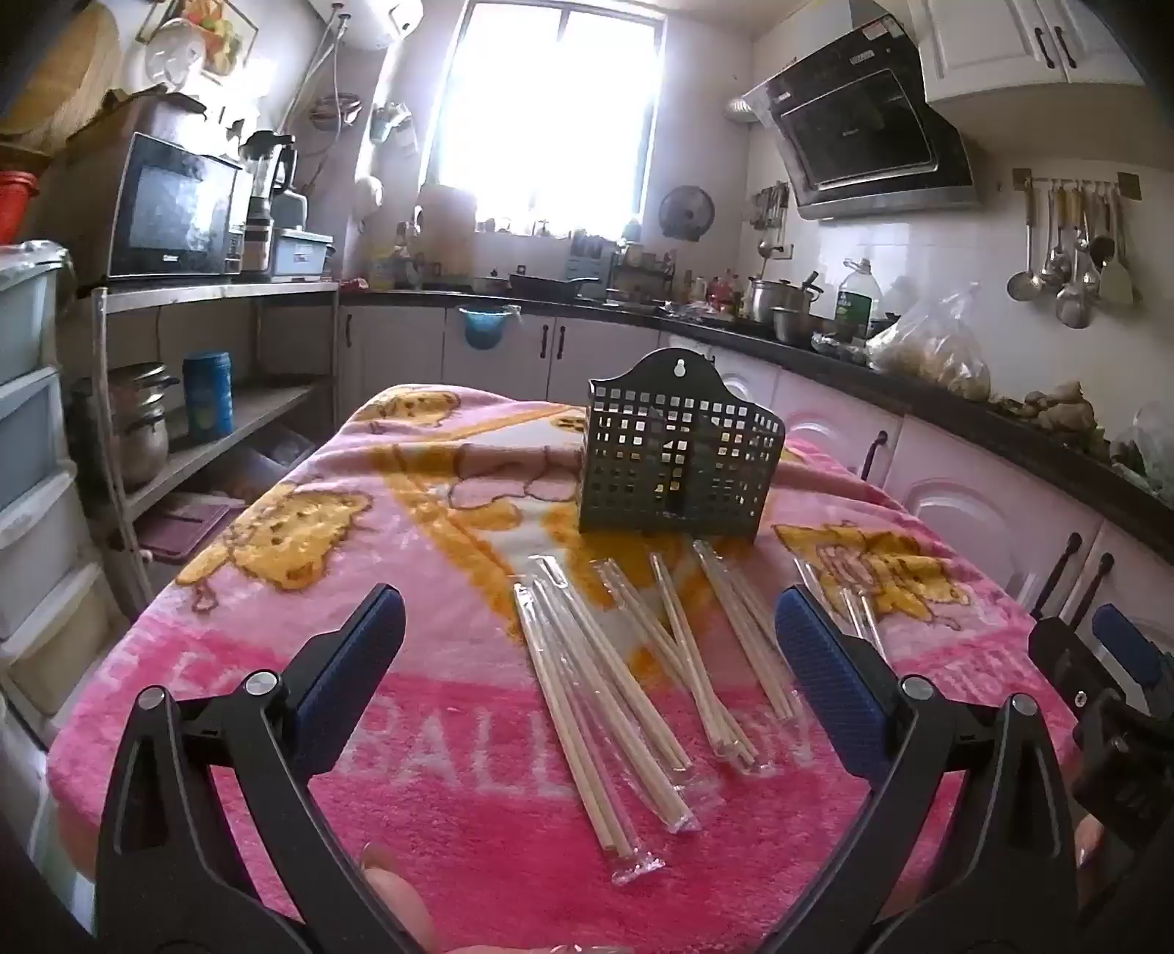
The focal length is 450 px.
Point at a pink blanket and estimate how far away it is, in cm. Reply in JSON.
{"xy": [456, 807], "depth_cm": 14.6}
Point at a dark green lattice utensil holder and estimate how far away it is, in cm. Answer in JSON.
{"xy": [678, 458], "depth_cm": 39.2}
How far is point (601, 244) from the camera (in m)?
2.050
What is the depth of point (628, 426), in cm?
37.2
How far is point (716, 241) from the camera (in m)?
2.080
